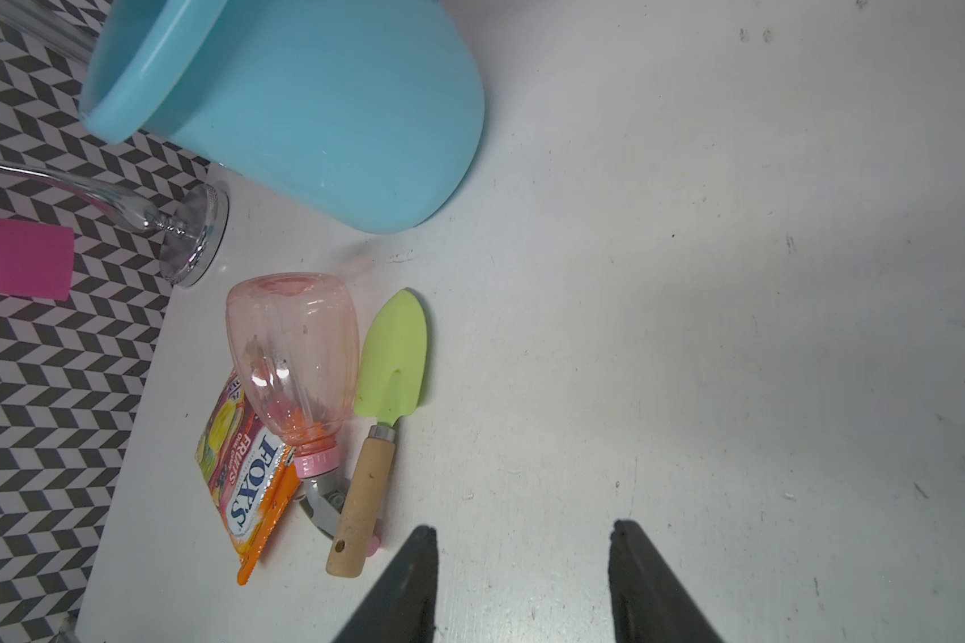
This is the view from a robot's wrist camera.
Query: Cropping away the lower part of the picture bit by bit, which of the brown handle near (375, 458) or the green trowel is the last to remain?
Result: The green trowel.
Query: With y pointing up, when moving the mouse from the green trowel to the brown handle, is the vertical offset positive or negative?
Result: Negative.
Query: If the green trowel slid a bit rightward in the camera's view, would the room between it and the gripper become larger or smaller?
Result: Smaller.
